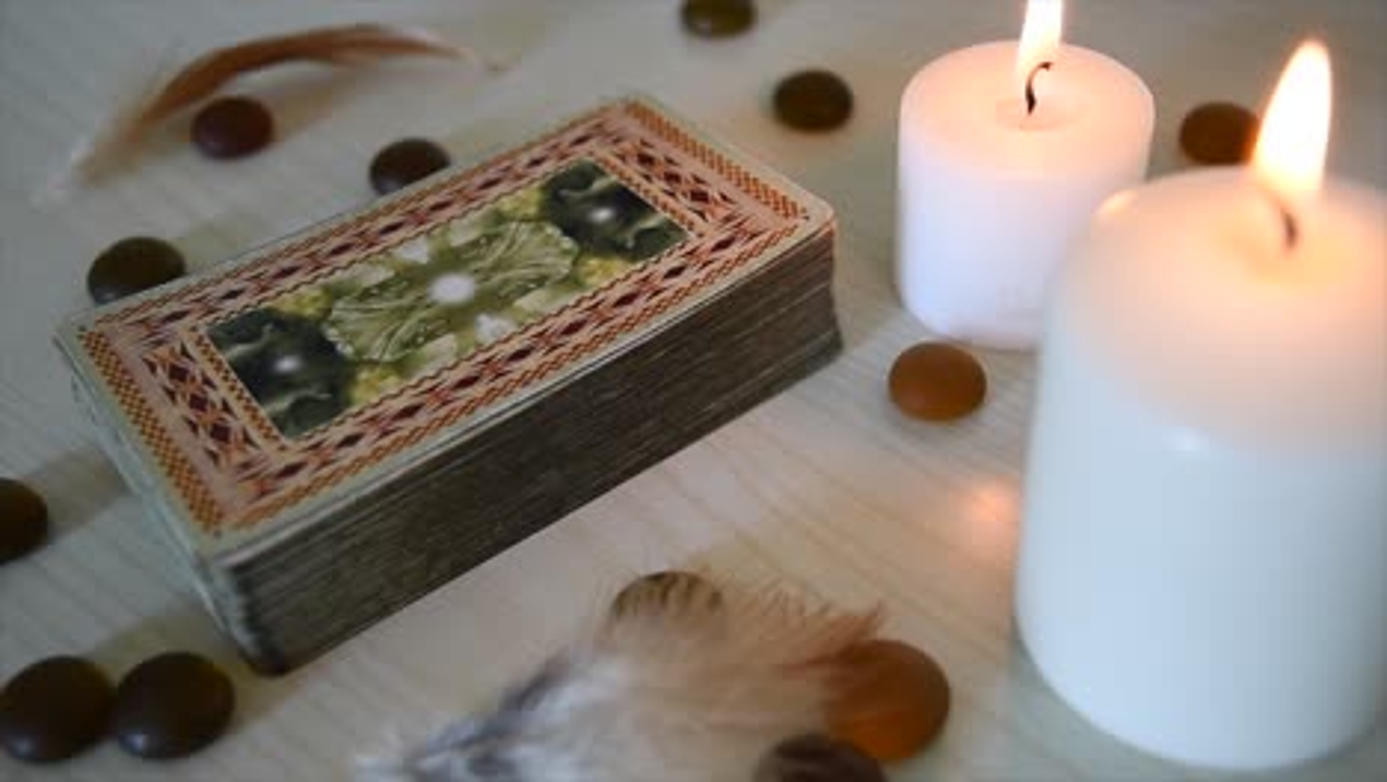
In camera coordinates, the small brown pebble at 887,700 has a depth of 374 mm.
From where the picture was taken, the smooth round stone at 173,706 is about 381 mm away.
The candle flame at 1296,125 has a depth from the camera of 345 mm.
